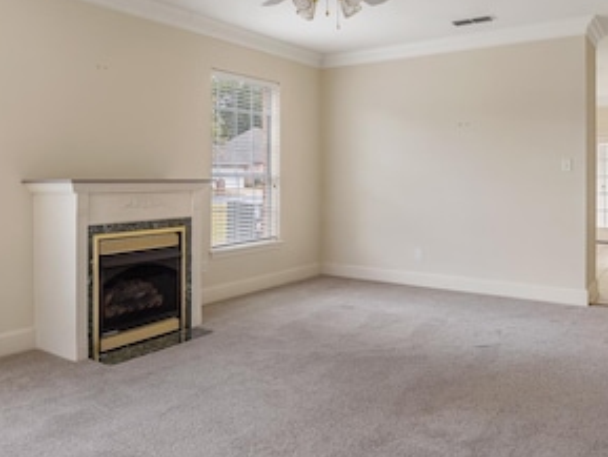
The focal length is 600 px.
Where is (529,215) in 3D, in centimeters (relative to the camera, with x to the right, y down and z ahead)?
(214, -15, 628)

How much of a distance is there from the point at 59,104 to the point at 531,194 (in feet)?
14.9

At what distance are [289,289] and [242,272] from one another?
59cm

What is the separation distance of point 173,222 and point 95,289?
90 centimetres

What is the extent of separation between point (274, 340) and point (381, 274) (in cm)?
280

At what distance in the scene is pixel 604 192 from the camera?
1195 cm

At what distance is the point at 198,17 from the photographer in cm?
531

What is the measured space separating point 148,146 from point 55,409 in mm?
2534

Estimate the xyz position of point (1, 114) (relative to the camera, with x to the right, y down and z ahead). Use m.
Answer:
(-2.05, -0.77, 3.75)

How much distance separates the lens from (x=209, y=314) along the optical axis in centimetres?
528

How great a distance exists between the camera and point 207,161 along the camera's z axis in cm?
566

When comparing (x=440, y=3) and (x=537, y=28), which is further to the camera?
(x=537, y=28)

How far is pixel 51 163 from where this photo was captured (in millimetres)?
4146

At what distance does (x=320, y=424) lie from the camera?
310 cm

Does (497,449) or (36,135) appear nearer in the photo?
(497,449)

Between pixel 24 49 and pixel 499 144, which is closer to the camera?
pixel 24 49

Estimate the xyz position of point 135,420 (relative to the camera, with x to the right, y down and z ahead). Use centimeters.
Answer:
(-86, 96, 301)

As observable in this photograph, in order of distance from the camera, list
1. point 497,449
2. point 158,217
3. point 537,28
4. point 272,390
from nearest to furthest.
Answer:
point 497,449, point 272,390, point 158,217, point 537,28

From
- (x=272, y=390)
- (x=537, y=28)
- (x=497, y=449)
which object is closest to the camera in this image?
(x=497, y=449)

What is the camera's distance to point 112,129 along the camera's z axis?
4.62 meters

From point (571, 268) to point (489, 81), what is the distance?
1.98 meters

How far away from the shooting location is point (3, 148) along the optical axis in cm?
379

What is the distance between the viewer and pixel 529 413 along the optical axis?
3.40m
